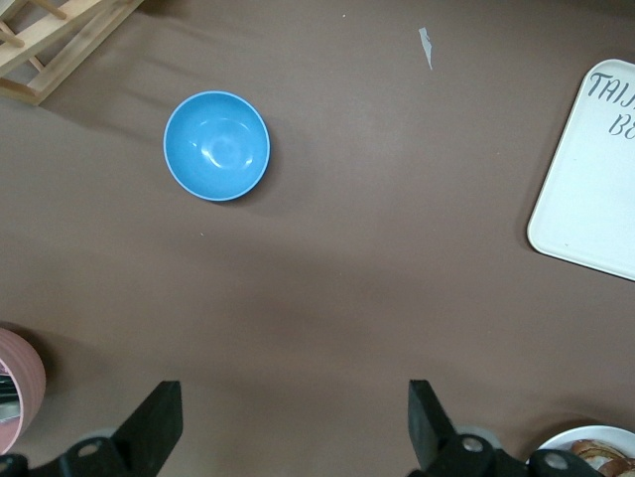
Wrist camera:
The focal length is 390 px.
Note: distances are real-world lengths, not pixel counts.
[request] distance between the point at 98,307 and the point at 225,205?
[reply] About 25.0 cm.
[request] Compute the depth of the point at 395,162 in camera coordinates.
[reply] About 52.8 cm.
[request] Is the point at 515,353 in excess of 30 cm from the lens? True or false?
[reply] True.
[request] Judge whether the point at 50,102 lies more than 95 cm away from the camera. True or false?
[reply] False.
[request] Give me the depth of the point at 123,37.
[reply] About 51.2 cm.
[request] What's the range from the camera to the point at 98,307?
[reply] About 57.2 cm.
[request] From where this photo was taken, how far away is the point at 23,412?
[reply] About 49.2 cm.
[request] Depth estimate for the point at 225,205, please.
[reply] About 54.3 cm.
